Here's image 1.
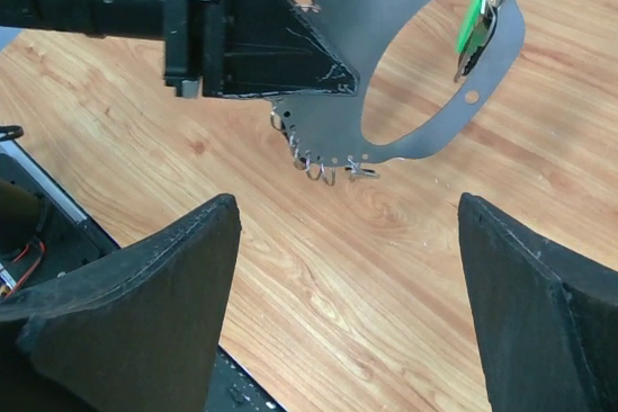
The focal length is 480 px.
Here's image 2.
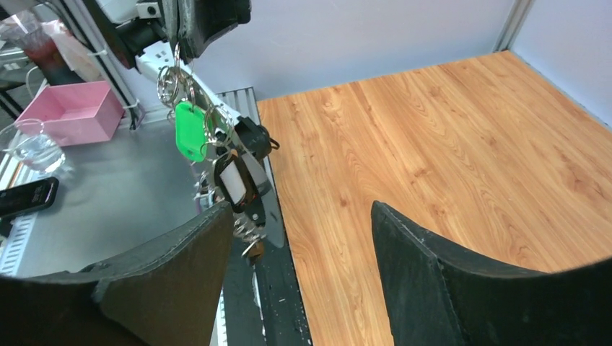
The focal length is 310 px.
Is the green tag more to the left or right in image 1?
right
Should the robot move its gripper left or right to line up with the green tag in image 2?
left
